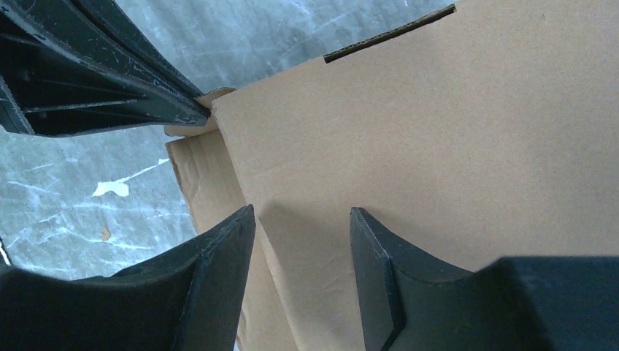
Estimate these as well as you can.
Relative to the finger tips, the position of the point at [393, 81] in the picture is higher.
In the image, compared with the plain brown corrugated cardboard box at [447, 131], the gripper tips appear lower.
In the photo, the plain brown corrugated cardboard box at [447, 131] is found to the right of the gripper.
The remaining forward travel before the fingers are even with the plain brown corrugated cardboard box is 21 mm.
